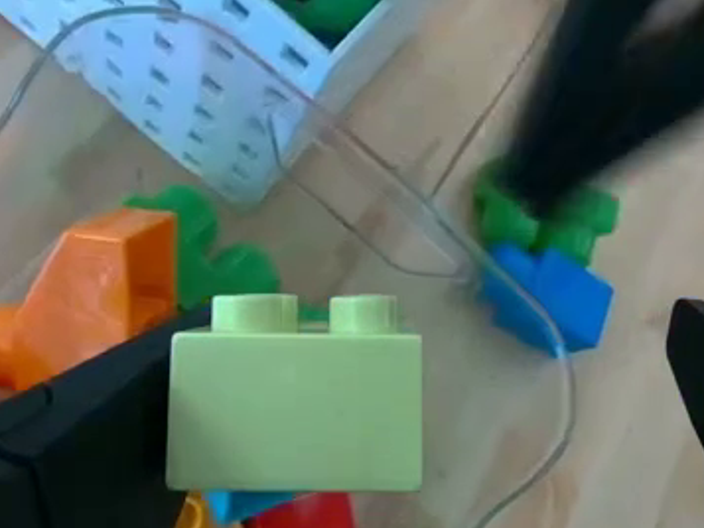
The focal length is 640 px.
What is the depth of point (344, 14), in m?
0.18
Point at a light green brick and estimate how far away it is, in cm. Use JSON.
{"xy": [296, 404], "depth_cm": 8.1}
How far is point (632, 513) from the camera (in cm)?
29.6
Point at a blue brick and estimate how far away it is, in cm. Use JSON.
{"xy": [572, 294], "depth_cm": 28.5}
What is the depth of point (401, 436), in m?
0.08
